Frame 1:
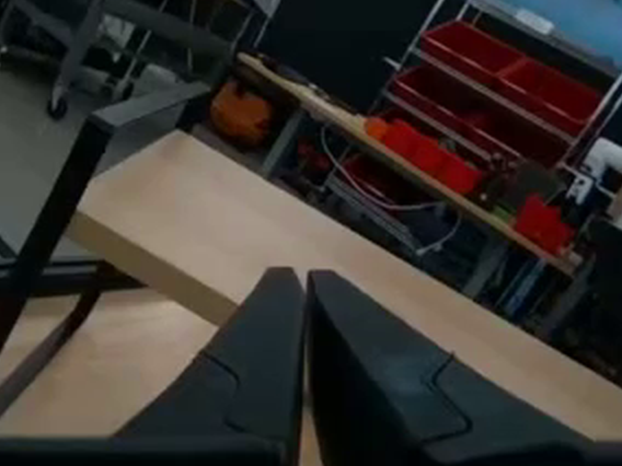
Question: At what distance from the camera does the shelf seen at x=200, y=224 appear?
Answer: 30.7 cm

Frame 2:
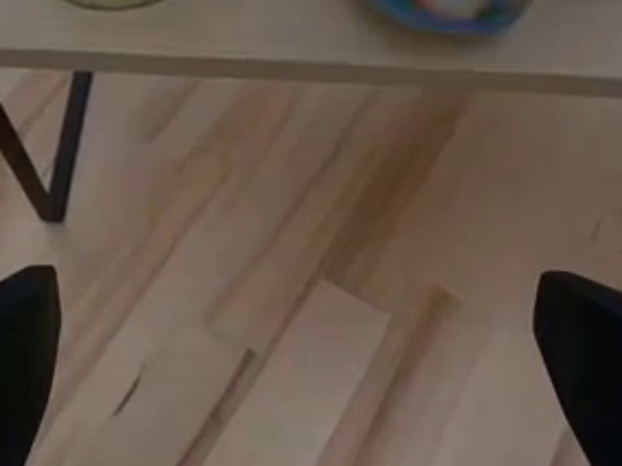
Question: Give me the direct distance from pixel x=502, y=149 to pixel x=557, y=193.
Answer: 3.8 cm

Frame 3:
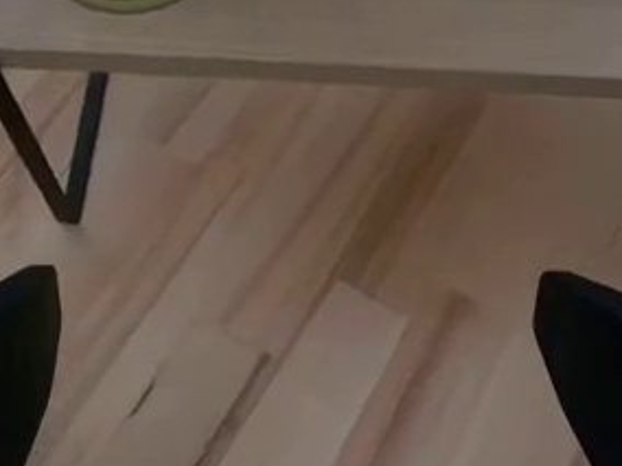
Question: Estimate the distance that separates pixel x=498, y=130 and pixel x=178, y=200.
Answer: 18.5 cm

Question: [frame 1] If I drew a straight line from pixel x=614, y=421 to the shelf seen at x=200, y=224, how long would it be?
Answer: 24.3 cm

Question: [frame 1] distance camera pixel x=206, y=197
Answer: 34.9 cm

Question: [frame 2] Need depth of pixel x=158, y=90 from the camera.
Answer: 40.7 cm

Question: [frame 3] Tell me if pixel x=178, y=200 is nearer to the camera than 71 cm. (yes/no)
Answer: yes

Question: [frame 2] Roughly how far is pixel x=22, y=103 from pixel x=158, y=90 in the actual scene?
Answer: 7.9 cm

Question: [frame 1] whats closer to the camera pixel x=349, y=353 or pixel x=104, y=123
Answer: pixel x=349, y=353

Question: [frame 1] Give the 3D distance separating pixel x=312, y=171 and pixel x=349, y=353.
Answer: 351.7 cm

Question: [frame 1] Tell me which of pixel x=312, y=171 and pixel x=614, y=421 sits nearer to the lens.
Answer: pixel x=614, y=421

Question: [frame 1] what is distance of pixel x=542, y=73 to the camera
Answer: 347.8 cm

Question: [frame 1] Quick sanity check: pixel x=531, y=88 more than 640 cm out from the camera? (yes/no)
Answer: no

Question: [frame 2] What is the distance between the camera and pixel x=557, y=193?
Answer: 39.9 cm

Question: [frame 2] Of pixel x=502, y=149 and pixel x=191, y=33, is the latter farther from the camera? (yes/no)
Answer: no

